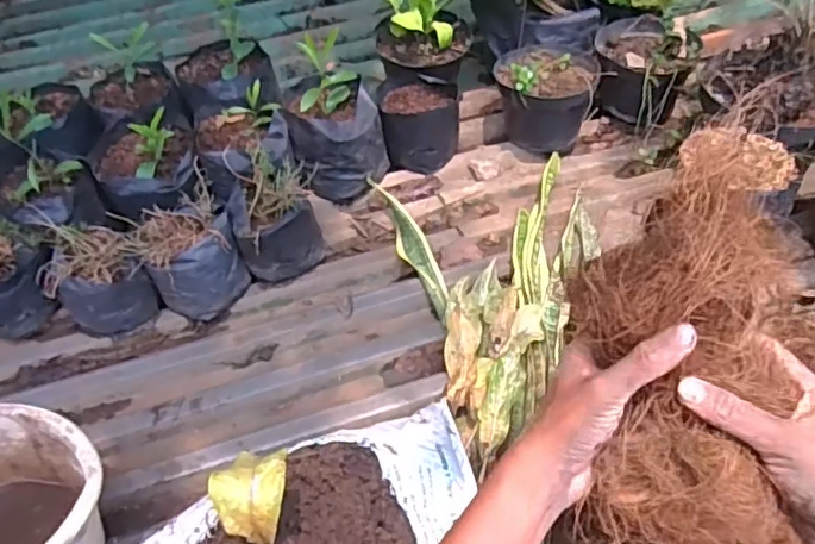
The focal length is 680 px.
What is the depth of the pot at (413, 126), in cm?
116.5
